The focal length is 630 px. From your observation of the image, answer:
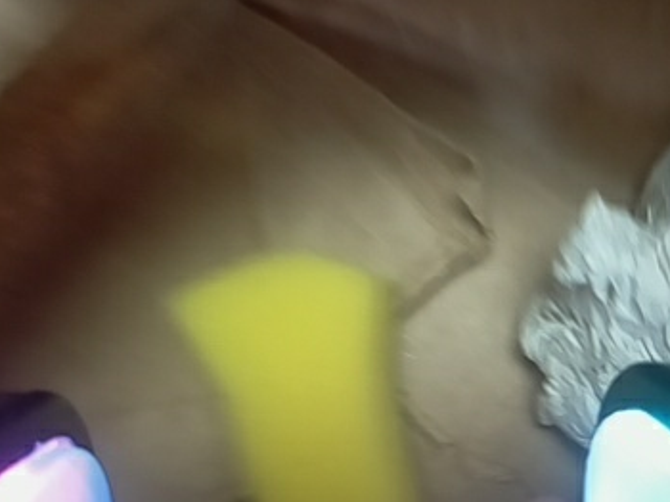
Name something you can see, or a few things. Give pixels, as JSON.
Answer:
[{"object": "green sponge", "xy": [301, 393]}]

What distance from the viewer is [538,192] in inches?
5.92

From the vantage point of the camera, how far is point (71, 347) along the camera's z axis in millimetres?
156

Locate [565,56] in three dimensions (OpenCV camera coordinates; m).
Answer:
(0.054, -0.045, 0.144)

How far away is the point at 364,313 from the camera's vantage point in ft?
0.413

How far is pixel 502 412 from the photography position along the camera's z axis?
0.145 m

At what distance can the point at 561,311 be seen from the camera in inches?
5.18

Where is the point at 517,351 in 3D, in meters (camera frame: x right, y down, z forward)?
(0.042, 0.023, 0.146)

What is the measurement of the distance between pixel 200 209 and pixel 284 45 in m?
0.049

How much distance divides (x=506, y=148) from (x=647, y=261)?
0.162ft

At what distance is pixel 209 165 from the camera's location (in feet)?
0.528

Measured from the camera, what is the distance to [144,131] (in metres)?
0.163

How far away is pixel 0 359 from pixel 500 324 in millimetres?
124

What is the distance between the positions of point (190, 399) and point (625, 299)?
3.83 inches

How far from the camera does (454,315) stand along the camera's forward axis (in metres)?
0.149
